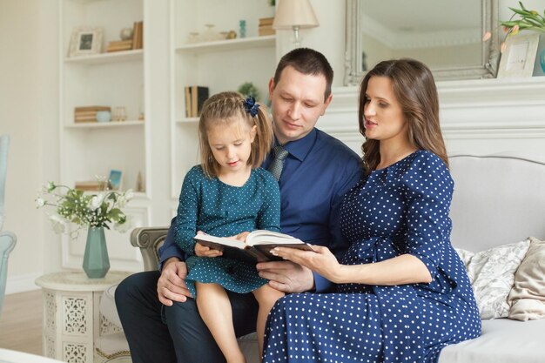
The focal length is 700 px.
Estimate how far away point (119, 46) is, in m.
5.398
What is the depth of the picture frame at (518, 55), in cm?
351.0
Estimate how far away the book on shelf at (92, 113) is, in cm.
553.5
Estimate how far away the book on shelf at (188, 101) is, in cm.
506.2
